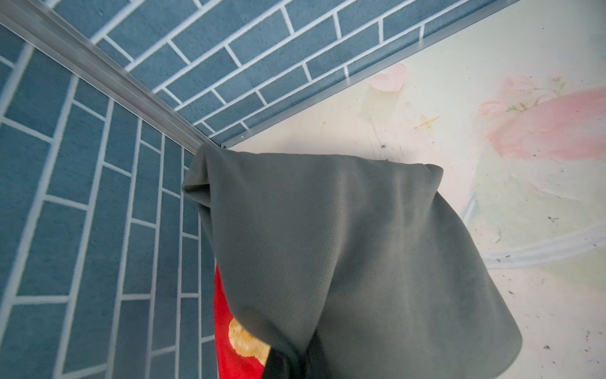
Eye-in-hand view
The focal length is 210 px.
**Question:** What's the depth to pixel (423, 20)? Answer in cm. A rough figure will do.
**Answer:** Approx. 33 cm.

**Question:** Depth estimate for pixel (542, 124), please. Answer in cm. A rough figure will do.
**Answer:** Approx. 24 cm.

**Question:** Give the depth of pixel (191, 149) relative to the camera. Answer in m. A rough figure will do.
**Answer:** Approx. 0.43 m.

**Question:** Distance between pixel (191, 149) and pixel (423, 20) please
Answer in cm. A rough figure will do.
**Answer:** Approx. 46 cm.

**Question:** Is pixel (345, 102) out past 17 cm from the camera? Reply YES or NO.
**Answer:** YES.

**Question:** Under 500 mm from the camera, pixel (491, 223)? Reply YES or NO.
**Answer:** YES.

